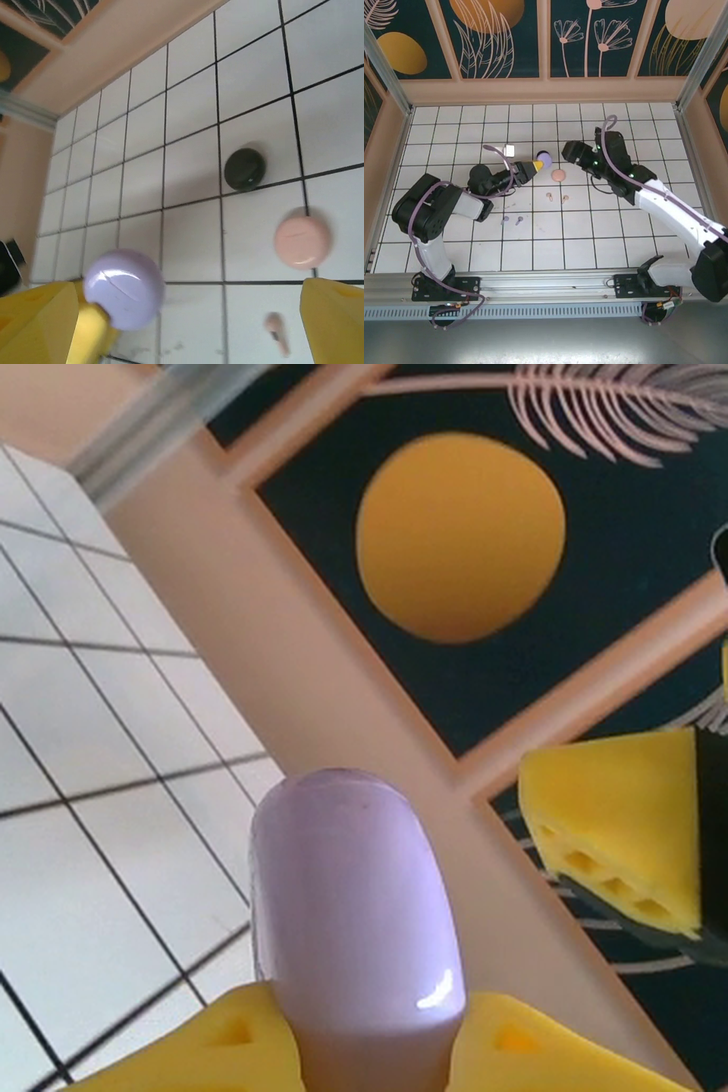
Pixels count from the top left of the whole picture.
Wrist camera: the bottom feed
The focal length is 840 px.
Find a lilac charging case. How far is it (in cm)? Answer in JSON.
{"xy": [352, 965], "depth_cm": 8.0}
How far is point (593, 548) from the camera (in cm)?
69.5
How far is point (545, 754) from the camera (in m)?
0.218
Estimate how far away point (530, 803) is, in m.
0.213
